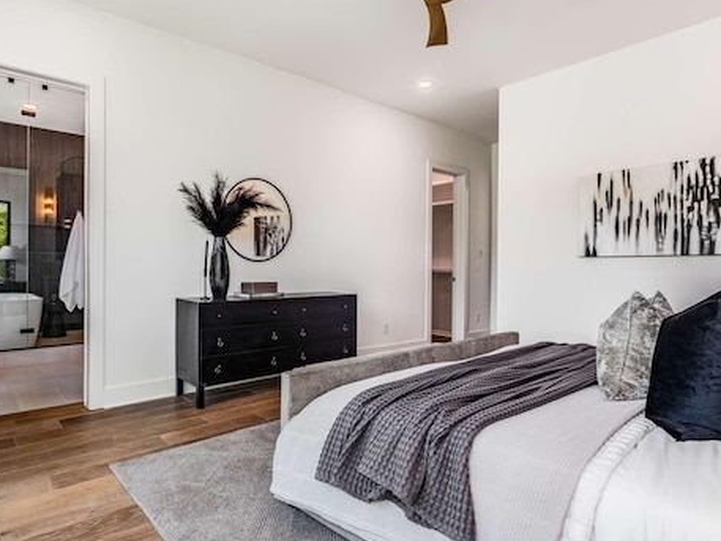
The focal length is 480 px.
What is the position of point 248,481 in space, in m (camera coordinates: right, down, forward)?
(-0.53, 1.00, 2.27)

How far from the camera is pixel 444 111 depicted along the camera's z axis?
17.3 feet

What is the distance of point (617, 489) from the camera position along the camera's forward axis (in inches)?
50.3

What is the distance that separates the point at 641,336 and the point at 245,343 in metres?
2.52

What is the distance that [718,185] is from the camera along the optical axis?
10.4 feet

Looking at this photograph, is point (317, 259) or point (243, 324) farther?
point (317, 259)

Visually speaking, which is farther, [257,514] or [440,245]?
[440,245]

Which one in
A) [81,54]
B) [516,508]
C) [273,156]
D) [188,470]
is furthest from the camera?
[273,156]

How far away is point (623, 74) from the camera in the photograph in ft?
12.0

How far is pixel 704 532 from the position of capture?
1124mm

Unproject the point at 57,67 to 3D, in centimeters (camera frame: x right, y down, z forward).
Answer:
(-199, -134, 307)

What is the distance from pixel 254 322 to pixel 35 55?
7.41 ft

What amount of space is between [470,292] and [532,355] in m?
3.69

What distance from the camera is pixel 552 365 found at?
240 cm

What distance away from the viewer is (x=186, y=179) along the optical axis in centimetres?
365

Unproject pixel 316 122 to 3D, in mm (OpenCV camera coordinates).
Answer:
(-423, -1407, 4531)

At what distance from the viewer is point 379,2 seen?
120 inches

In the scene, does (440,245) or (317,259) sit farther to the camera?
(440,245)

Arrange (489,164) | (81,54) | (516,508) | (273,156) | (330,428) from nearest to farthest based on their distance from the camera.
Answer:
(516,508)
(330,428)
(81,54)
(273,156)
(489,164)

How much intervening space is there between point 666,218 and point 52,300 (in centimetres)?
588

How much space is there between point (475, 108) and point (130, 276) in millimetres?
3775

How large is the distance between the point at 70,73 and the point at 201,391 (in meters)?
2.32

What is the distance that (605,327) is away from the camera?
2.18 meters
